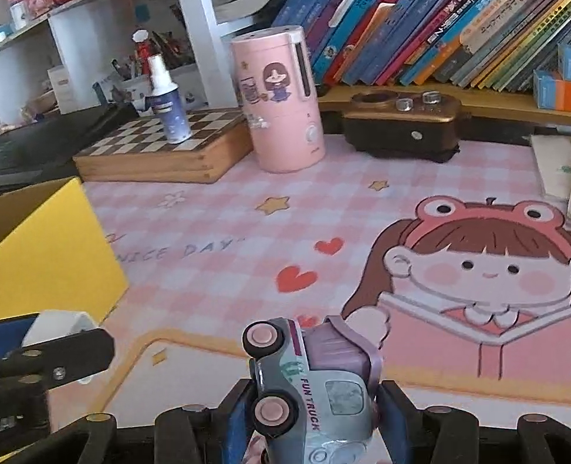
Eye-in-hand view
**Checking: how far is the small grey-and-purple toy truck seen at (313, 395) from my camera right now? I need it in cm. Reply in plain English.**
I'd estimate 11.7cm.

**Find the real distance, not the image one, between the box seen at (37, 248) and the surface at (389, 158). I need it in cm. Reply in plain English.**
About 37.8cm, straight-line.

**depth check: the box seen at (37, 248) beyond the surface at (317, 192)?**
Nope

